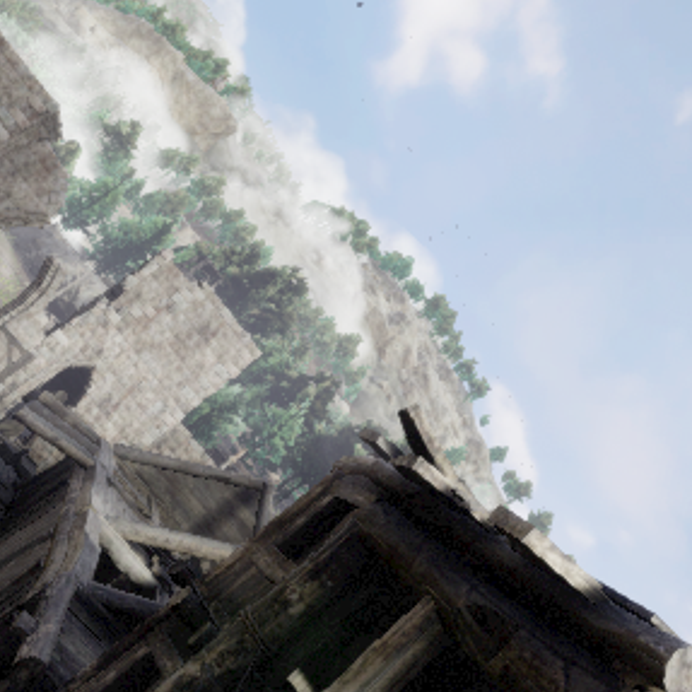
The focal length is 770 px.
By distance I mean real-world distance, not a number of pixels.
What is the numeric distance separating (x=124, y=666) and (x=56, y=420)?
1516cm

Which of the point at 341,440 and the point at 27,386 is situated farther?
the point at 341,440

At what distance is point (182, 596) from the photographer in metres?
9.74

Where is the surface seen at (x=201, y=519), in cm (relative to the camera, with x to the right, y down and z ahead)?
(-483, 586, 2751)

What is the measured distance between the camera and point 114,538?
1743 centimetres

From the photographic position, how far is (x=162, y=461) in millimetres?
26838

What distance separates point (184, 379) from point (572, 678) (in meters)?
30.4

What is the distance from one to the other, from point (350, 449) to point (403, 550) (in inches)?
2547

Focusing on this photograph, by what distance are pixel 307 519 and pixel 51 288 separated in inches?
991

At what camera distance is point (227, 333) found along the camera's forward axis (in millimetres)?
34776

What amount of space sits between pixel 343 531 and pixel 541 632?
3575mm

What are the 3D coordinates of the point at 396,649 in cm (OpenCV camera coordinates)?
(46, 254, 667)

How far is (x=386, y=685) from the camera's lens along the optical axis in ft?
21.6

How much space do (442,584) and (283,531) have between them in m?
4.25

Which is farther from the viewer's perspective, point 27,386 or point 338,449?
point 338,449

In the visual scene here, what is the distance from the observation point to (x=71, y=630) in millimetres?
12311

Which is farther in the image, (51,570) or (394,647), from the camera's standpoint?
(51,570)

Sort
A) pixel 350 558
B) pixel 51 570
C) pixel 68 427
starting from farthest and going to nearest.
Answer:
pixel 68 427 > pixel 51 570 > pixel 350 558

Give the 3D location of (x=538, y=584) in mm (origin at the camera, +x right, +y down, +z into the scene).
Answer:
(1473, 1782, 5829)

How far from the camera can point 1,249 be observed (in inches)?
2620

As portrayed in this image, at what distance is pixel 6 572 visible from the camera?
16.4 metres

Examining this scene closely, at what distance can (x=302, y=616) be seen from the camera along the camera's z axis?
8647 mm

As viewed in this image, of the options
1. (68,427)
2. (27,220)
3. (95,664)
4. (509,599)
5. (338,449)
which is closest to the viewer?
(509,599)
